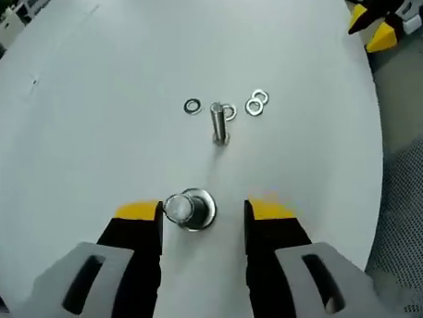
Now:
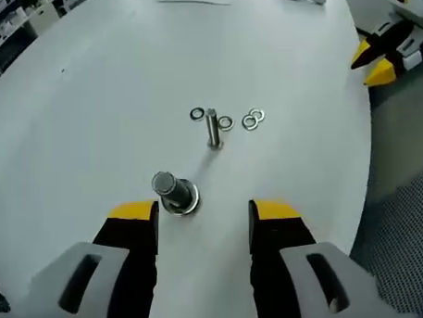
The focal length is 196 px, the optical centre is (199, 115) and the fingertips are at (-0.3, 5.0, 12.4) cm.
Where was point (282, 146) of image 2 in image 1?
[293, 129]
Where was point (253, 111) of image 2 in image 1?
[255, 93]
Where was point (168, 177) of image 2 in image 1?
[184, 201]
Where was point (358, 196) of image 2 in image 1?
[376, 170]
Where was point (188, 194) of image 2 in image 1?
[204, 206]
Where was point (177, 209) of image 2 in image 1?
[194, 224]
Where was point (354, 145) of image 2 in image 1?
[363, 116]
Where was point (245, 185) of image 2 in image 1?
[261, 180]
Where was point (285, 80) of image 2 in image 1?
[281, 54]
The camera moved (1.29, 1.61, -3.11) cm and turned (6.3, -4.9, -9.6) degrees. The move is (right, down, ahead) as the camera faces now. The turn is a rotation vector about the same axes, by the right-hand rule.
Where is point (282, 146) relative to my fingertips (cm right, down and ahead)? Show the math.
Same point in image 1: (293, 129)
Lens distortion: small
Corrected for the turn = (293, 129) rotated by (-6.3, 4.9, 9.6) degrees = (311, 170)
Disparity in x = 311 - 282 = 29 px
Pixels from centre = 311 - 199 = 112 px
Depth = (focal length * move right - pixels from centre * move ahead) / disparity = (196 * 1.29 - 112 * (-3.11)) / 29 = (252.84 - (-348.32)) / 29 = 601.16 / 29 = 20.7 cm
Right of the camera: about 9.5 cm
Down from the camera: about 3.5 cm
Offset = (right, down, depth) - fingertips = (9.5, 3.5, 20.7) - (-0.3, 5.0, 12.4) = (9.8, -1.5, 8.3) cm
Would the fingertips close on that exact spot? no
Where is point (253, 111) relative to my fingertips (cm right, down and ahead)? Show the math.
Same point in image 1: (255, 93)
Lens distortion: small
Corrected for the turn = (255, 93) rotated by (-6.3, 4.9, 9.6) degrees = (274, 126)
Disparity in x = 274 - 253 = 21 px
Pixels from centre = 274 - 199 = 75 px
Depth = (focal length * move right - pixels from centre * move ahead) / disparity = (196 * 1.29 - 75 * (-3.11)) / 21 = (252.84 - (-233.25)) / 21 = 486.09 / 21 = 23.1 cm
Right of the camera: about 6.6 cm
Down from the camera: about -0.5 cm
Offset = (right, down, depth) - fingertips = (6.6, -0.5, 23.1) - (-0.3, 5.0, 12.4) = (6.9, -5.5, 10.7) cm
Would the fingertips close on that exact spot? no
